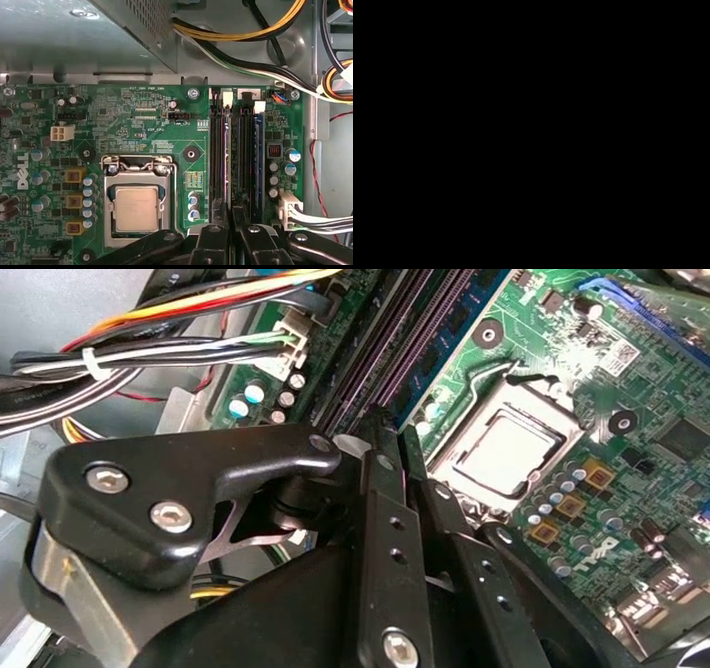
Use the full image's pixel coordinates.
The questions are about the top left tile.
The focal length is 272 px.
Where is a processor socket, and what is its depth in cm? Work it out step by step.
Location: (136, 200)
Opposite edges: (136, 186), (136, 232)
Span in the image = 232 - 186 = 46 px
Real span ≈ 3.2 cm
Depth = focal length × real span / span in the image = 272 × 3.2 / 46 = 18.9 cm
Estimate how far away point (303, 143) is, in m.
0.20
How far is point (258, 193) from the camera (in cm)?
17.9
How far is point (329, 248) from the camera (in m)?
0.09
